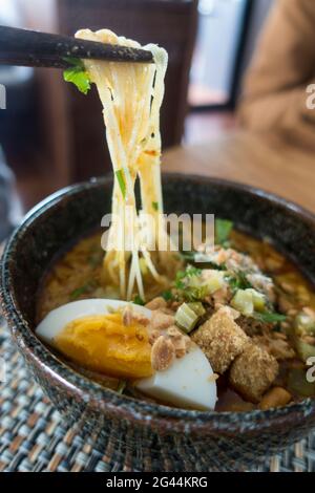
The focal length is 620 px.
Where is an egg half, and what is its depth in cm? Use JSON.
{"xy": [126, 351], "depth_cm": 19.0}
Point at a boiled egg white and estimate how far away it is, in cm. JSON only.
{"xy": [158, 385], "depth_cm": 18.6}
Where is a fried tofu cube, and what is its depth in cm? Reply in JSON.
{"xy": [221, 340], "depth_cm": 19.8}
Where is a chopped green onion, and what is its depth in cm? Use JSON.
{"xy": [186, 318], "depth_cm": 20.4}
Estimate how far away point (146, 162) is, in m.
0.226
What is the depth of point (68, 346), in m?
0.196
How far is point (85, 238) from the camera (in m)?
0.263
